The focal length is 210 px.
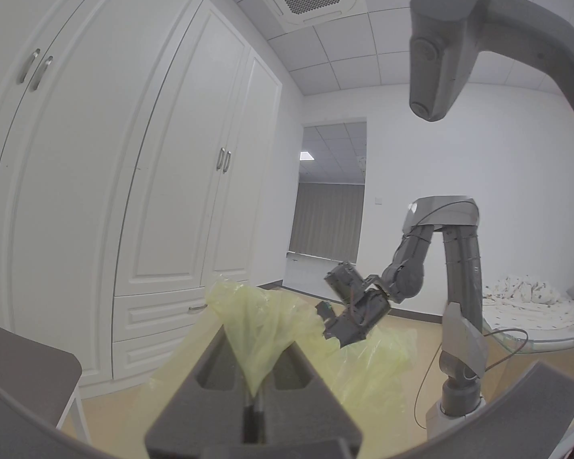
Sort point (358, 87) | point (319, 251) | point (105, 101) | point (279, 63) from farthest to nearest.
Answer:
point (319, 251), point (358, 87), point (279, 63), point (105, 101)

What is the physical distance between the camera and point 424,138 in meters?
2.16

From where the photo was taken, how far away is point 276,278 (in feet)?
9.33

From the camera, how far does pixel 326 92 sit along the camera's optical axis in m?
2.76

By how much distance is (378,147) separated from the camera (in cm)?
242.6

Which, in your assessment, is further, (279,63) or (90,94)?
(279,63)

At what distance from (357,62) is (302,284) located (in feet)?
10.53

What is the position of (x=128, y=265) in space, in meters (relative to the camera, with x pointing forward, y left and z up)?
(0.577, 0.522, -0.135)

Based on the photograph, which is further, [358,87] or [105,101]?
[358,87]

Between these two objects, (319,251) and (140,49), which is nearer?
(140,49)

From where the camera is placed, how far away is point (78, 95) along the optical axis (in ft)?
1.05

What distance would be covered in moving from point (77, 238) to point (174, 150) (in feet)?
1.48

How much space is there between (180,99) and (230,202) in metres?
0.53

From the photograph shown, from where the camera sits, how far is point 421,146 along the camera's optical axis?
218.9cm

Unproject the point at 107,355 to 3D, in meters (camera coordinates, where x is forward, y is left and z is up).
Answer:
(0.516, 0.605, -0.477)

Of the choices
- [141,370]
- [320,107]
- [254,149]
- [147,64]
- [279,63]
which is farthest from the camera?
[320,107]

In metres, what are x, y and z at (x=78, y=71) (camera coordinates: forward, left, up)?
(0.294, 0.568, 0.429)

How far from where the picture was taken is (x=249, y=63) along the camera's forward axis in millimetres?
932

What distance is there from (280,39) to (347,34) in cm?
78.1

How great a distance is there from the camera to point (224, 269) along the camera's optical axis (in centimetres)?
103.1

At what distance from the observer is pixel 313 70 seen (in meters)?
2.32

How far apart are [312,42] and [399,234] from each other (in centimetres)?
241.8

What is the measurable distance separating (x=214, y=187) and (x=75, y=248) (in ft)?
1.98
